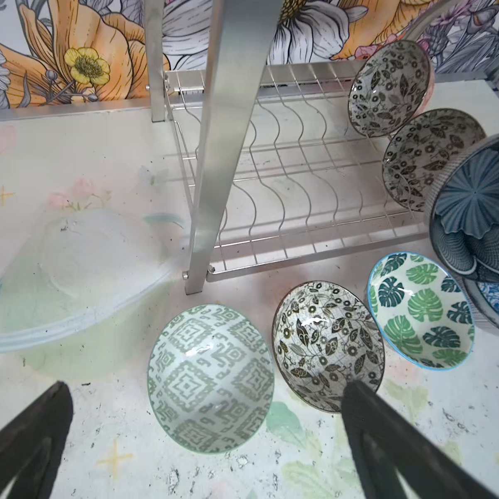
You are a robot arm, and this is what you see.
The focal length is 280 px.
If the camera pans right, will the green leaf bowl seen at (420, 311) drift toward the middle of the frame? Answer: yes
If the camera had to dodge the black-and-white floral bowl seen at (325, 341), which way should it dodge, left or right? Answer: left
